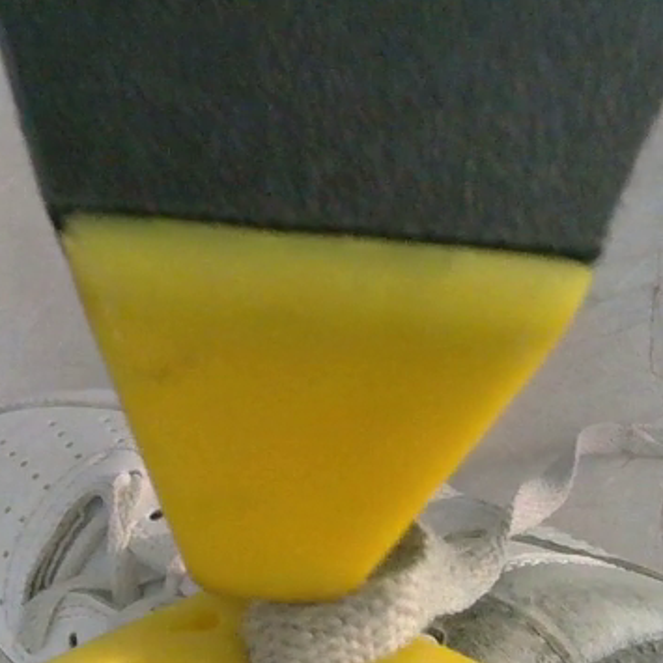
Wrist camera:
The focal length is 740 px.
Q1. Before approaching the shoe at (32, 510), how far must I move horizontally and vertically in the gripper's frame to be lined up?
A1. left: 5.6 cm and down: 4.4 cm

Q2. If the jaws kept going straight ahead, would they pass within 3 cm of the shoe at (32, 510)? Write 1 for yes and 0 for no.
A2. 0

